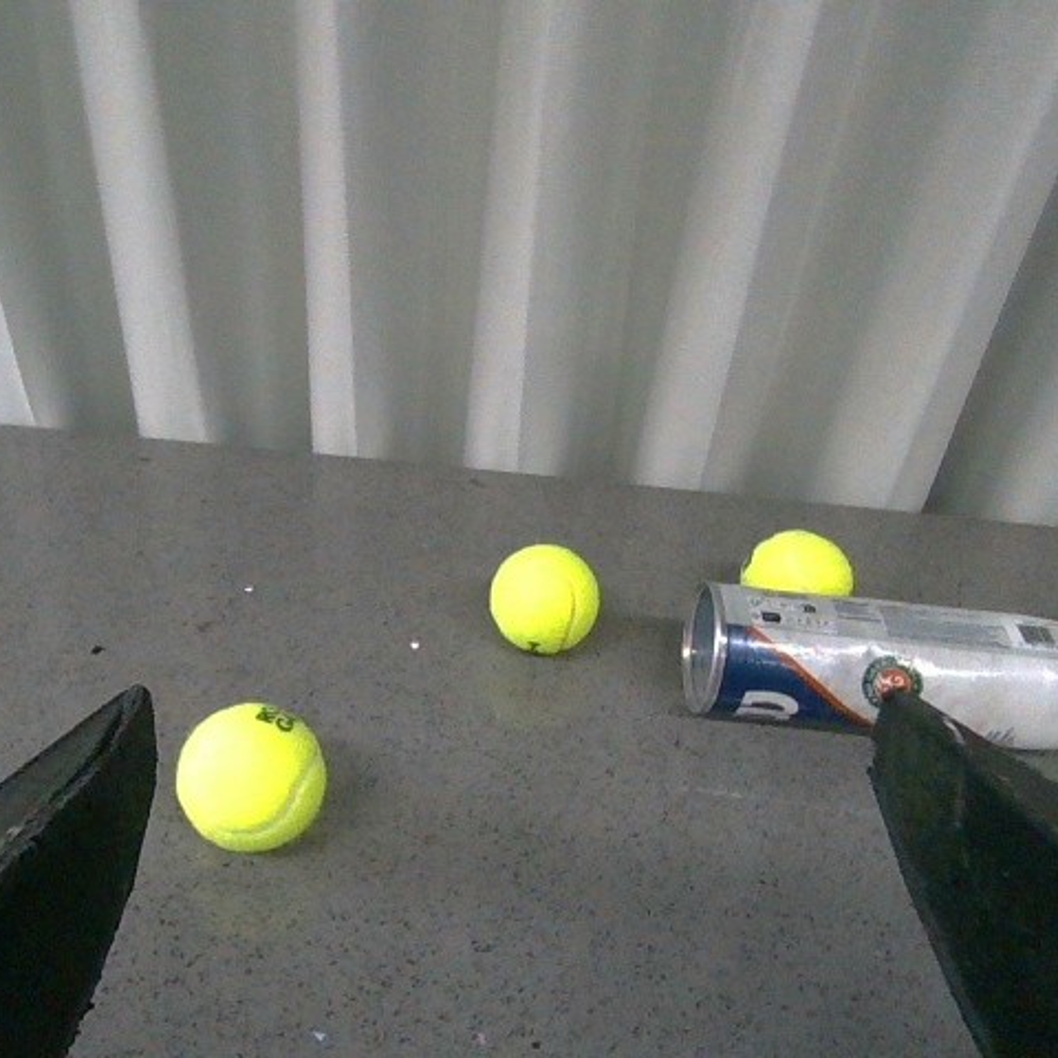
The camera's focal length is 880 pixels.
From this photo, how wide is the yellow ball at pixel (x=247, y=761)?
The span of the yellow ball at pixel (x=247, y=761) from edge to edge is 2.5 in.
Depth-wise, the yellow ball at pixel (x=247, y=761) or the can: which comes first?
In this photo, of the yellow ball at pixel (x=247, y=761) and the can, the one closer to the camera is the yellow ball.
